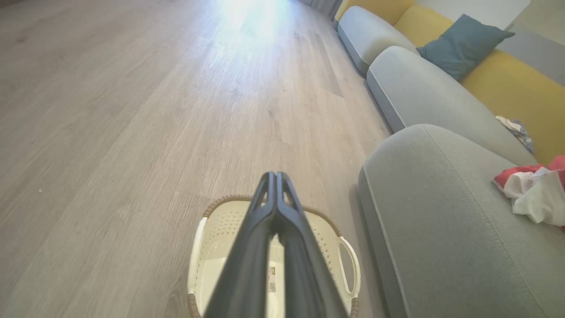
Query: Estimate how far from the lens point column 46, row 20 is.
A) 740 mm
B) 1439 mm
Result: A
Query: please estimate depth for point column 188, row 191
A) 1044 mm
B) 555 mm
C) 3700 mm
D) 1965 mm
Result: B
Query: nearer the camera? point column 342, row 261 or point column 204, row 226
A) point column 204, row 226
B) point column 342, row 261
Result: A
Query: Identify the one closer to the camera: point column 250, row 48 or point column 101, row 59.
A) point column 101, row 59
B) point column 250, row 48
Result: A
